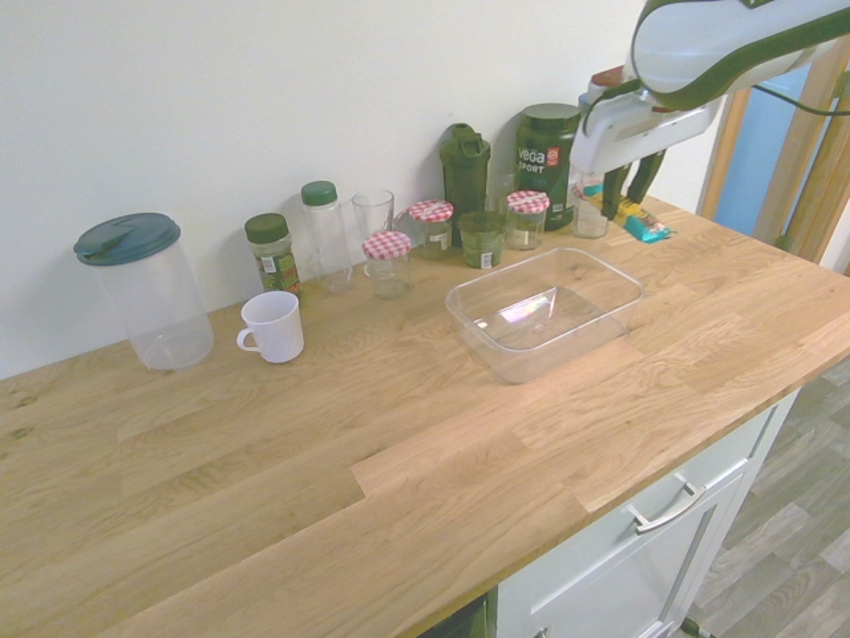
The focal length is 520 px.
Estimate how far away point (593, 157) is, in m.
0.569
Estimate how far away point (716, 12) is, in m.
0.366
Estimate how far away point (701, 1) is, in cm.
37.1
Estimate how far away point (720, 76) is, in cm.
38.5
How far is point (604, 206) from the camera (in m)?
0.685
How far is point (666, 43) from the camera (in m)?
0.397
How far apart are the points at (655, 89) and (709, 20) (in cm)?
6.2
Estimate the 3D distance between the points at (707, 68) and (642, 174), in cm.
28.1
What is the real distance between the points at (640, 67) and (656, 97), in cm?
2.8
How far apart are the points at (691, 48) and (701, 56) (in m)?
0.010
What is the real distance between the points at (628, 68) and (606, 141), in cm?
7.5
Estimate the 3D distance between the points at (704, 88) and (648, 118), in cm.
18.3
